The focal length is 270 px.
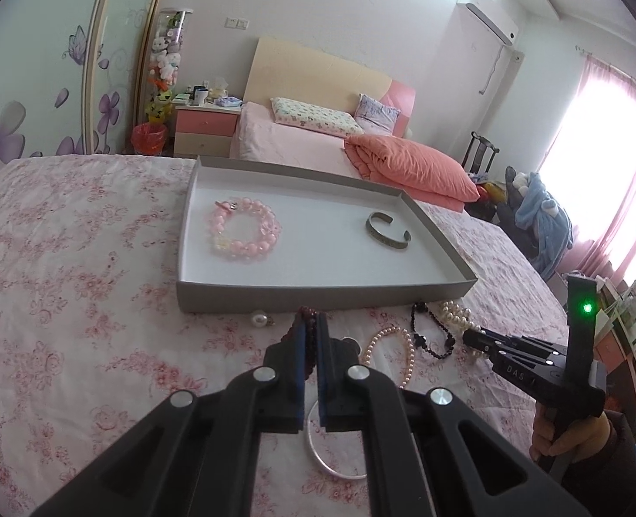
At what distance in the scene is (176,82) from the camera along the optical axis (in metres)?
1.52

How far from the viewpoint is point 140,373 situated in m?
0.14

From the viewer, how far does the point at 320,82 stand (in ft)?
5.99

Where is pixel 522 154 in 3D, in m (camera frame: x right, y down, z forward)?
(2.175, -1.089, 2.059)

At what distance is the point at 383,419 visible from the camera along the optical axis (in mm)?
54

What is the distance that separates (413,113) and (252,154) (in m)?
1.93

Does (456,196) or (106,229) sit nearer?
(106,229)

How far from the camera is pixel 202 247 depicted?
0.23m

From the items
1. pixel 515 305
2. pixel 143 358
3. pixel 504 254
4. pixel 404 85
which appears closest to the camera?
pixel 143 358

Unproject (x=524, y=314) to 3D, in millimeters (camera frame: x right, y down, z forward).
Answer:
(354, 96, 349)

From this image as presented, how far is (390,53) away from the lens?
1.78 m

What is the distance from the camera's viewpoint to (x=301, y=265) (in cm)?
26.2

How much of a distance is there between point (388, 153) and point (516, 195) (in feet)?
4.50

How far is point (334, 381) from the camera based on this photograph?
7.1 centimetres

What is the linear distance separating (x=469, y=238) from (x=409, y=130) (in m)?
2.30

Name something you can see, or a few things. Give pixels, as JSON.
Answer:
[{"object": "dark red bead strand", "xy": [308, 350]}]

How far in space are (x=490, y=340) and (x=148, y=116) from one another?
7.352ft

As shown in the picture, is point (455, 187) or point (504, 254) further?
point (455, 187)
